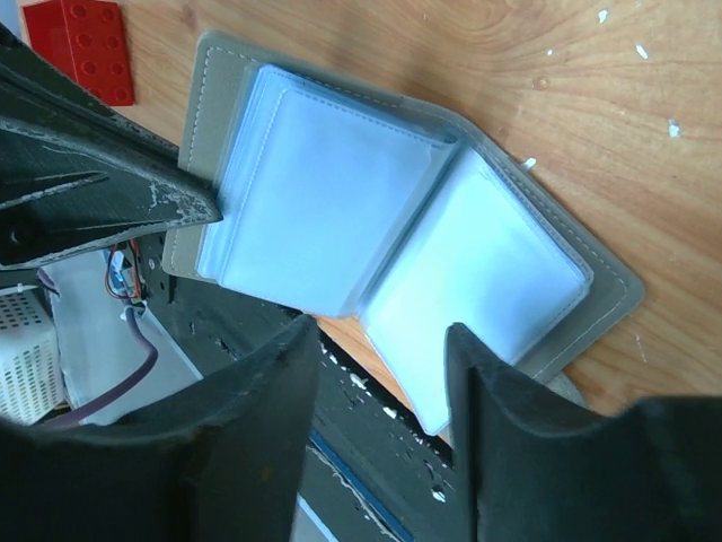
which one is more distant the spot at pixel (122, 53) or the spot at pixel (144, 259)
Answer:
spot at pixel (144, 259)
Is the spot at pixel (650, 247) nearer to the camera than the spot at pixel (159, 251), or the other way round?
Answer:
spot at pixel (650, 247)
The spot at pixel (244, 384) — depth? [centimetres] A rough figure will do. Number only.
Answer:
10
